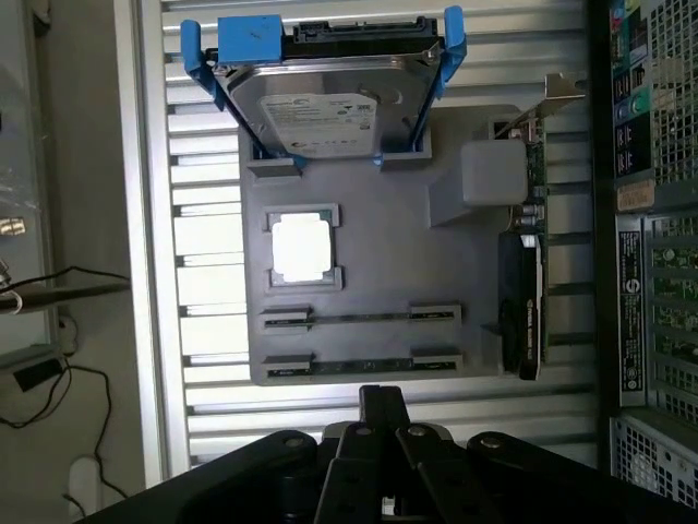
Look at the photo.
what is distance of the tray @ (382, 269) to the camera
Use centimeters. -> Its depth is about 32.7 centimeters.
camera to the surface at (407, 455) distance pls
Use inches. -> Maybe 3.8 inches.
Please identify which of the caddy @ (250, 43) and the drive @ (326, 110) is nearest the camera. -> Looks like the caddy.
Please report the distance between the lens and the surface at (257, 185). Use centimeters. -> I'd estimate 32.9 centimeters.
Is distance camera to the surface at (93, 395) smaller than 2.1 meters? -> yes
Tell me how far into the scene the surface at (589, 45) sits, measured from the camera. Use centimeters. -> Estimated at 31.3 centimeters.
